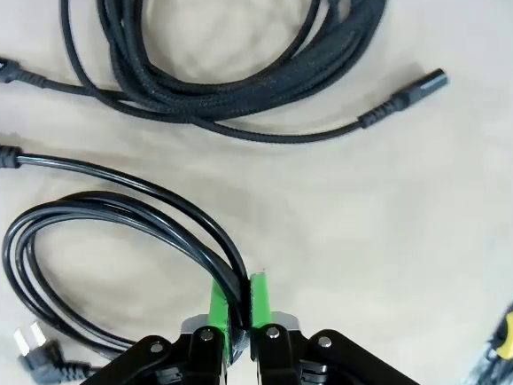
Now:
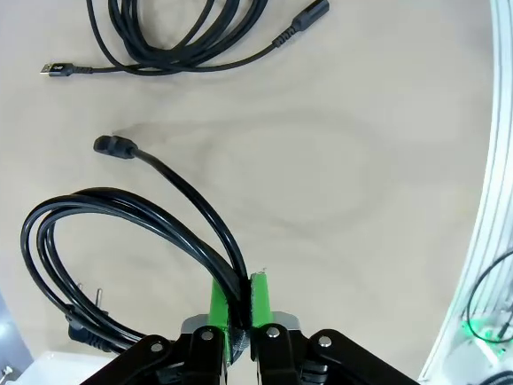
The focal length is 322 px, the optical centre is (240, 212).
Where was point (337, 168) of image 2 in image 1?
[374, 298]
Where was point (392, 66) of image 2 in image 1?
[476, 181]
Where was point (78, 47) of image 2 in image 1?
[33, 37]
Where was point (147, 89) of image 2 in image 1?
[130, 137]
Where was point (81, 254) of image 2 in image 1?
[7, 331]
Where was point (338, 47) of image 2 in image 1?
[430, 144]
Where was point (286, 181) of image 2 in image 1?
[308, 308]
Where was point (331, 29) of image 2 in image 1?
[429, 116]
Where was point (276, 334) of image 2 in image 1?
on the gripper
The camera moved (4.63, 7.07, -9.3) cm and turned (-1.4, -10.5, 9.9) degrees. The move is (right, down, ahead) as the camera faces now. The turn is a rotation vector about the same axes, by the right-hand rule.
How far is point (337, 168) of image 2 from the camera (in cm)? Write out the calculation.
Same point in image 1: (374, 298)
Lens distortion: too large to triangulate
Depth by eye ≈ 26.7 cm
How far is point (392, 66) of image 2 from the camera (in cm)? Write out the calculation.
Same point in image 1: (476, 181)
Lens distortion: too large to triangulate
Depth by eye ≈ 22.9 cm
